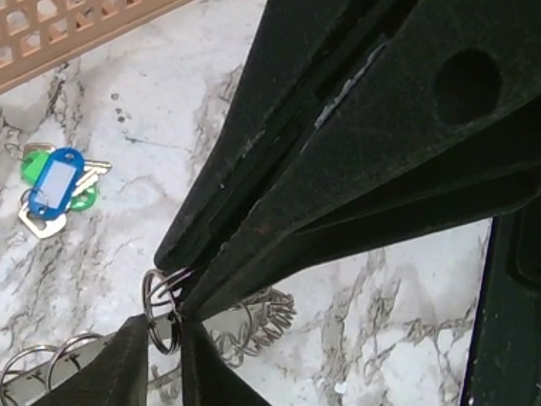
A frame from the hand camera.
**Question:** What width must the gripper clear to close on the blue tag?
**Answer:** Roughly 21 mm

